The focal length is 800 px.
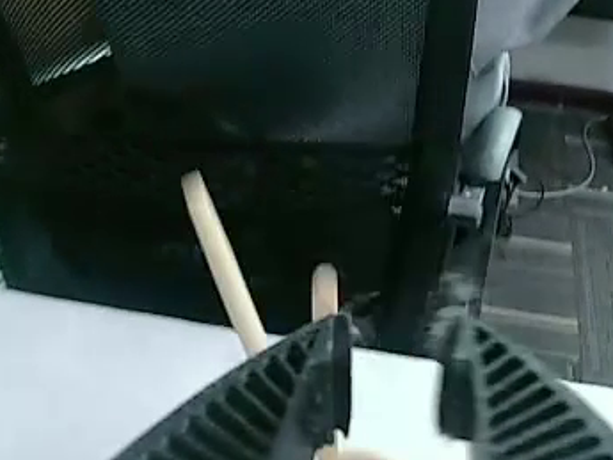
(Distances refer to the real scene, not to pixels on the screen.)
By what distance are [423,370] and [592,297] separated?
1218 millimetres

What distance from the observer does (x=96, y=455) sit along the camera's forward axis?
0.41 m

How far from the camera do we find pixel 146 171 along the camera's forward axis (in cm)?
70.5

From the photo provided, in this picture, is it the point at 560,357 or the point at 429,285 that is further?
the point at 560,357

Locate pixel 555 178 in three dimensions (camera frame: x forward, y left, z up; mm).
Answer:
(1867, -588, 122)

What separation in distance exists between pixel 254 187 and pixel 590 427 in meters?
0.58

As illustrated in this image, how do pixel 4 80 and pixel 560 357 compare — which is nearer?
pixel 4 80

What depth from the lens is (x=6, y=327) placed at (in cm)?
48.1

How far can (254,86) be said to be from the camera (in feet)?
2.03

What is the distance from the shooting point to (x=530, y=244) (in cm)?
168.2

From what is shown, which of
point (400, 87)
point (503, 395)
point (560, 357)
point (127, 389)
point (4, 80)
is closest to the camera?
point (503, 395)

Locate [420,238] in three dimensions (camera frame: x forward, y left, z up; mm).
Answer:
(645, -92, -7)

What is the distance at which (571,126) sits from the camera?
2.05 metres

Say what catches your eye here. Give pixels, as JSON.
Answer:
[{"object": "black mesh chair", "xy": [258, 27]}]

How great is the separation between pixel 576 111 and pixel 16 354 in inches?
75.77

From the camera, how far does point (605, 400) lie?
1.370 ft

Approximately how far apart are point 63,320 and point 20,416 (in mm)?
68

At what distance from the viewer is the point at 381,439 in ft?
1.35
